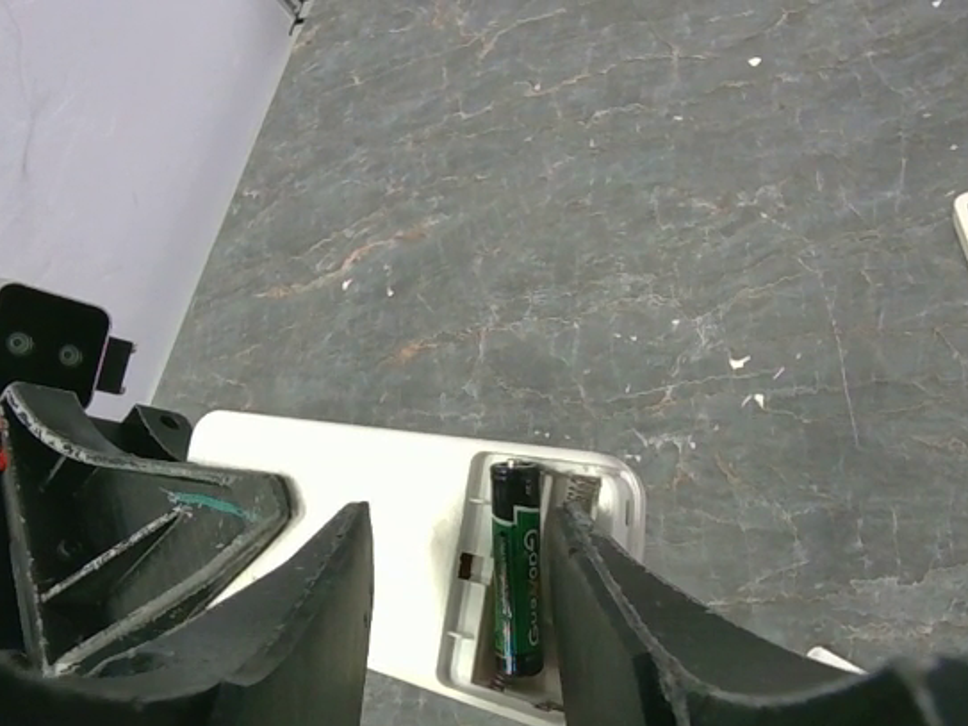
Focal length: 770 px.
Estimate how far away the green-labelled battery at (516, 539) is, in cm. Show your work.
Actual size ≈ 4.1 cm
Endpoints: (515, 461), (518, 676)
Apparent size = √((518 - 515)² + (676 - 461)²) = 215 px
Distance from the camera = focal length × actual size / apparent size = 770 × 4.1 / 215 = 14.7 cm
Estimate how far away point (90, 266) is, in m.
0.699
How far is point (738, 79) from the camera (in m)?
0.481
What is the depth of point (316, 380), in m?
0.590
